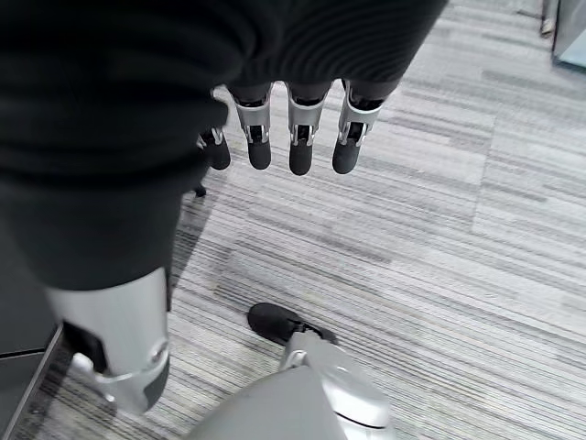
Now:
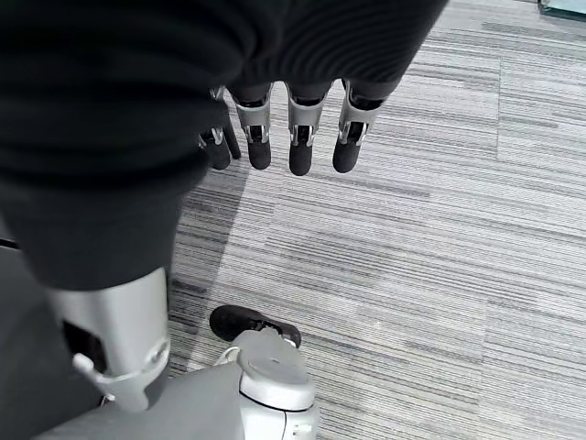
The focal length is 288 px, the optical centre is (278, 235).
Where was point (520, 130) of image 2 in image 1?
[502, 200]
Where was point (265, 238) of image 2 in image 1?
[214, 285]
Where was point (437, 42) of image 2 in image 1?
[429, 89]
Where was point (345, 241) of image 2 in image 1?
[294, 299]
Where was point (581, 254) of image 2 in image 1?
[545, 351]
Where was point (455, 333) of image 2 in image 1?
[390, 418]
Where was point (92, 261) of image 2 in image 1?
on the gripper
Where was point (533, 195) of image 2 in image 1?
[502, 276]
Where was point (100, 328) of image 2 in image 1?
on the gripper
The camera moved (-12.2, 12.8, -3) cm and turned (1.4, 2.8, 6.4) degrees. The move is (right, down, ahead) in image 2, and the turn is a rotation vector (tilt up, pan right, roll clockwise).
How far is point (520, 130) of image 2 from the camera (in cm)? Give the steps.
In image 1: (502, 200)
Lens distortion: small
Without the rotation = (502, 200) rotated by (-1.4, -2.8, -6.4) degrees = (475, 185)
Disparity in y = 185 - 130 = 55 px
Pixels from centre = 185 - 235 = -50 px
Depth = (focal length * move down - pixels from centre * move ahead) / disparity = (288 * 12.8 - (-50) * (-3)) / 55 = (3686.4 - 150) / 55 = 3536.4 / 55 = 64.3 cm
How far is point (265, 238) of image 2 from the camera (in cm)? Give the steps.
In image 1: (214, 285)
Lens distortion: small
Without the rotation = (214, 285) rotated by (-1.4, -2.8, -6.4) degrees = (205, 301)
Disparity in y = 301 - 238 = 63 px
Pixels from centre = 301 - 235 = 66 px
Depth = (focal length * move down - pixels from centre * move ahead) / disparity = (288 * 12.8 - 66 * (-3)) / 63 = (3686.4 - (-198)) / 63 = 3884.4 / 63 = 61.7 cm
